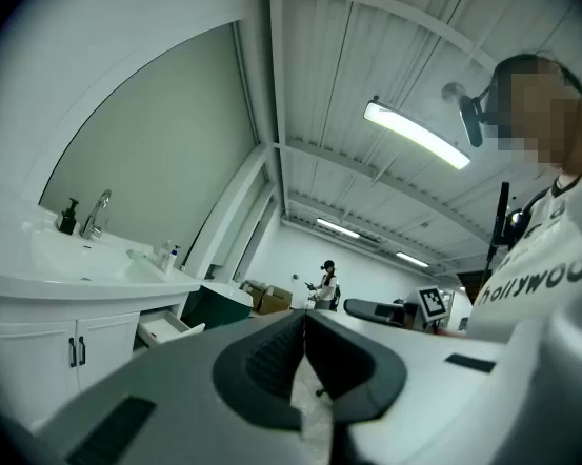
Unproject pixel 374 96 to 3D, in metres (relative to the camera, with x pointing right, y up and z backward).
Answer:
(0.779, 1.344, -1.150)

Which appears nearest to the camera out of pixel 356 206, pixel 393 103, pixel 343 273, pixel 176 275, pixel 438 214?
pixel 176 275

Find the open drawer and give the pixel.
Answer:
(165, 329)

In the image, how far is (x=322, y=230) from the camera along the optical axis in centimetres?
426.1

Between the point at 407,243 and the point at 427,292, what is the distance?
4040mm

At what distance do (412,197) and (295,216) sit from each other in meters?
2.929

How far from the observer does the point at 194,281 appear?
2.708ft

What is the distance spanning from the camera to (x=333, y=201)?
130.53 inches

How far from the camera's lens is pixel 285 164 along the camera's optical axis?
8.224 feet

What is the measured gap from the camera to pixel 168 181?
3.533 ft

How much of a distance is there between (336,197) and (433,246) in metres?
2.830

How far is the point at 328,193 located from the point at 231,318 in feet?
8.924

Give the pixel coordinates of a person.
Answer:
(327, 281)

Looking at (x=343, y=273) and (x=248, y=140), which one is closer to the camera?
(x=248, y=140)

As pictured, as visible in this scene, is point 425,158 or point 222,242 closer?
point 425,158

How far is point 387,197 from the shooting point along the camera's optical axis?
2424 millimetres

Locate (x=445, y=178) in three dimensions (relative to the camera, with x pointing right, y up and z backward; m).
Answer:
(2.046, 0.745, -1.514)

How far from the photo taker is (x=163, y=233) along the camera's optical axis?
1.218 meters

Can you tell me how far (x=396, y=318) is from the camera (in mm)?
227
